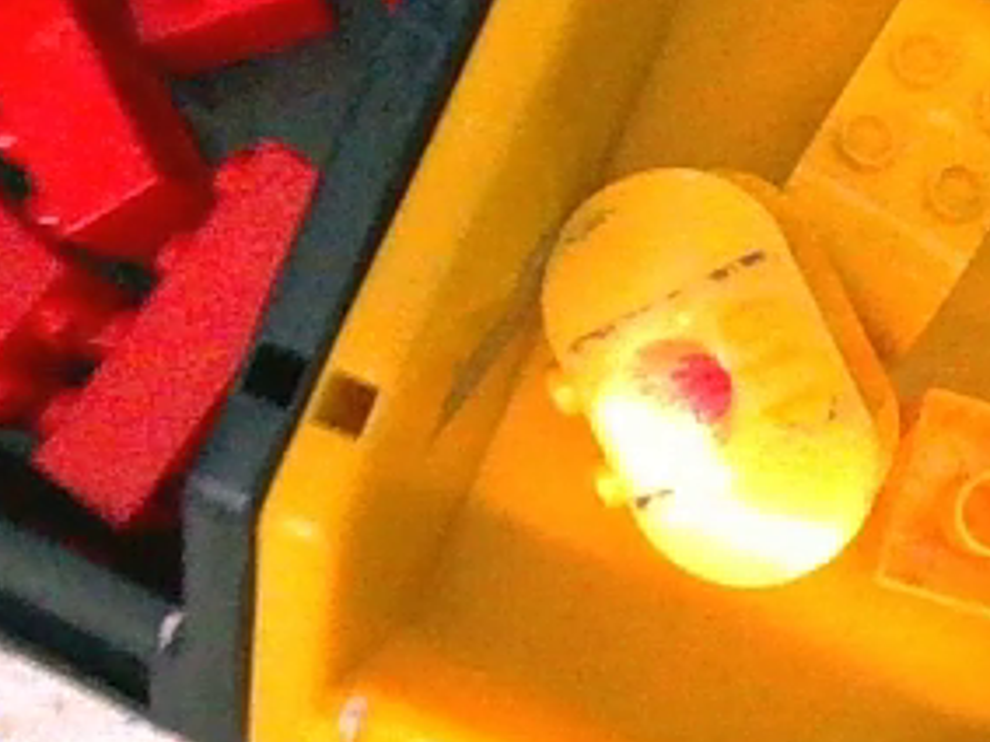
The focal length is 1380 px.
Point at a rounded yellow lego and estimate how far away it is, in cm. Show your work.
Location: (704, 362)
Edges: (616, 182), (810, 570)
Size in pixels = √((810 - 616)² + (570 - 182)²) = 434 px
Physical size ≈ 6.3 cm
Distance from the camera = focal length · physical size / size in pixels = 1380 · 6.3 / 434 = 20.0 cm
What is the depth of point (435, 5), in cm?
17.0
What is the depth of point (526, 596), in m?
0.23
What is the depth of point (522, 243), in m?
0.19
